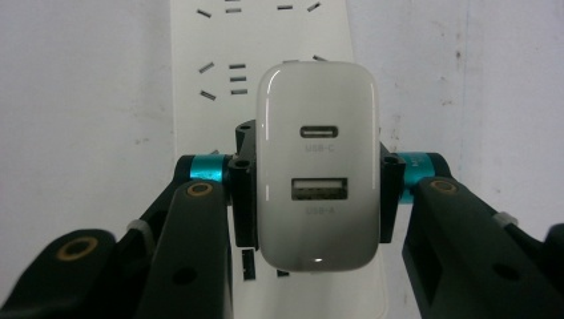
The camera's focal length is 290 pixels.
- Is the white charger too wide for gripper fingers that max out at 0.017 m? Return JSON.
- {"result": true}
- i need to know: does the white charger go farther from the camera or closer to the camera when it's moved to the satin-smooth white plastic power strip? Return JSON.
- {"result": "farther"}
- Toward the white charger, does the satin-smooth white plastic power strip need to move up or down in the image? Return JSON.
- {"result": "down"}
